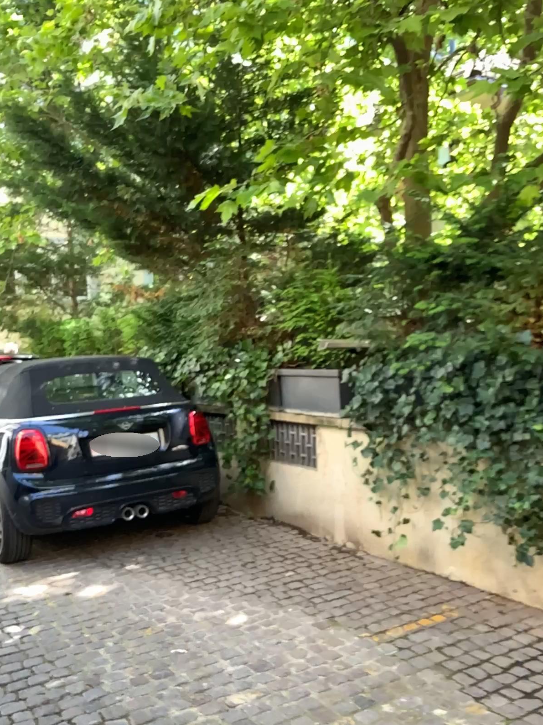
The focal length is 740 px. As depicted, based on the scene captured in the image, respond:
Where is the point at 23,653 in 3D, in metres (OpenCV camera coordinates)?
(-1.19, 1.40, 3.51)

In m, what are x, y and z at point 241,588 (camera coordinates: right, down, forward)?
(-0.17, 1.32, 4.28)

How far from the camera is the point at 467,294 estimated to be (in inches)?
164

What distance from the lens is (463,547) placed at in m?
4.22

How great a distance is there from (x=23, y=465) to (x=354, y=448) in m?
2.22

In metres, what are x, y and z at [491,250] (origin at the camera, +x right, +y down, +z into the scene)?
(1.21, -0.62, 4.07)

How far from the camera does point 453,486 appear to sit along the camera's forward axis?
4.15 m

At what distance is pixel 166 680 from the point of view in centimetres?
314

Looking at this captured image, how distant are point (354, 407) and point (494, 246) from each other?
4.27 ft

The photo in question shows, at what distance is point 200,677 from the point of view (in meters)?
3.15

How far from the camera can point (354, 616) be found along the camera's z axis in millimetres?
3754

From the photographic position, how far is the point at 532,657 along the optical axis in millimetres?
3191

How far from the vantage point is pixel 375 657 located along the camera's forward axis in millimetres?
3259

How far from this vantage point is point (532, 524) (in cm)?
365
